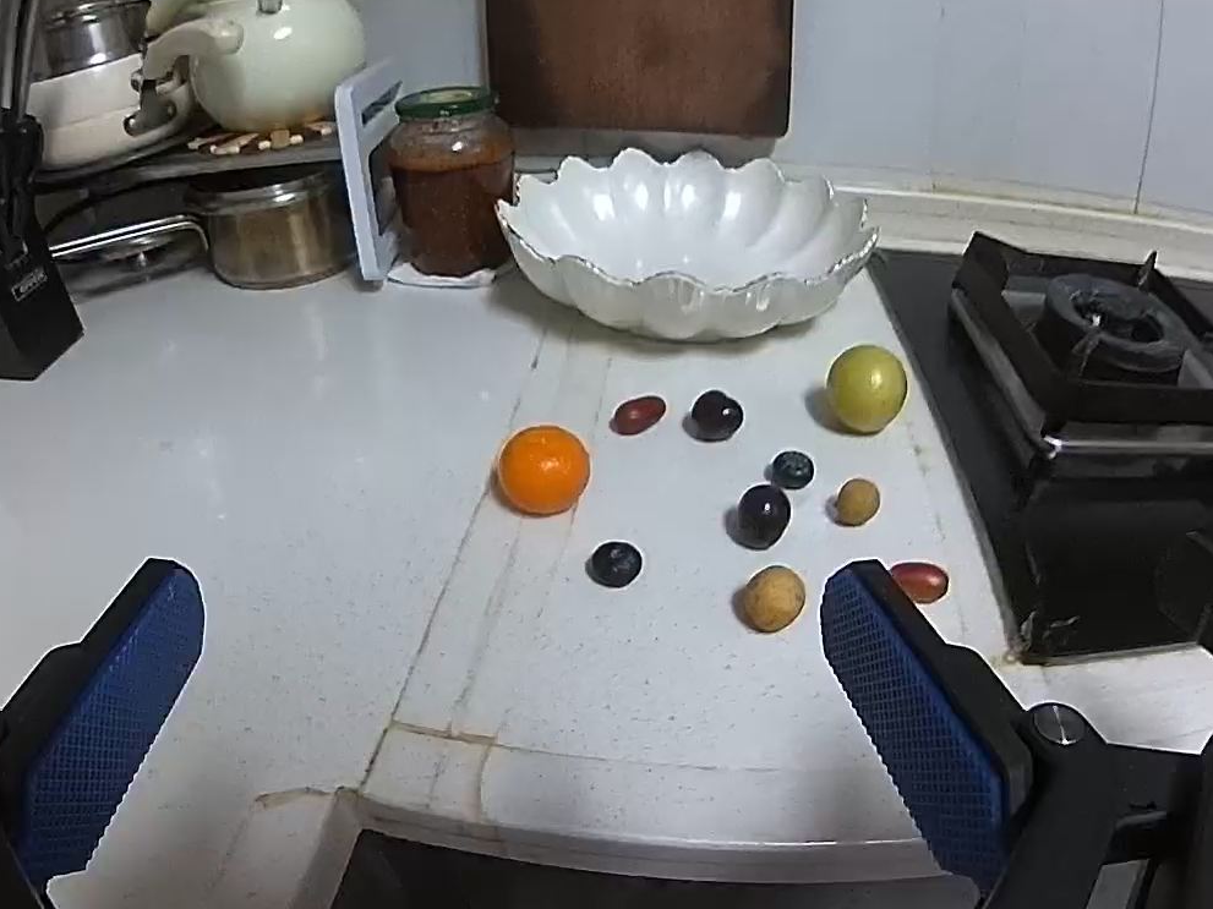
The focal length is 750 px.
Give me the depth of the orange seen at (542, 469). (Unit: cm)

~35.4 centimeters

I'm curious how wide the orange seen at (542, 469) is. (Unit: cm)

~4.7 centimeters

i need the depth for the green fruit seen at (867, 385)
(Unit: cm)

~37.9 centimeters

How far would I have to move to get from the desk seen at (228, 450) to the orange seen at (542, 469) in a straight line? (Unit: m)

~0.203 meters

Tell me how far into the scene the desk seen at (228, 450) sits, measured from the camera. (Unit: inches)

~17.0 inches

